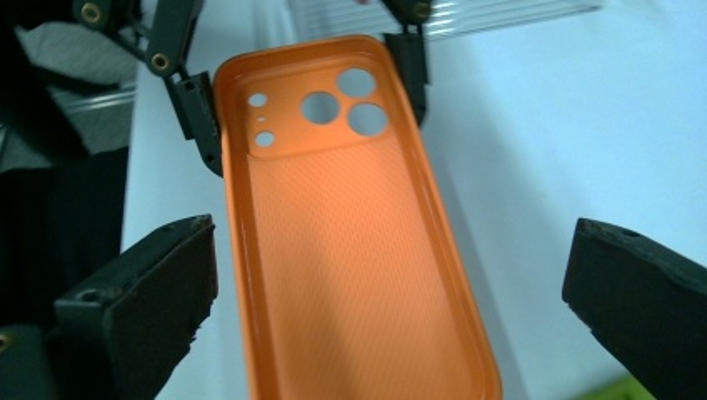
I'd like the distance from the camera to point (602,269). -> 7.7 centimetres
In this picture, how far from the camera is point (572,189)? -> 22.4 centimetres
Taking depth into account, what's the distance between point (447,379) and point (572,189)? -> 15.4 centimetres
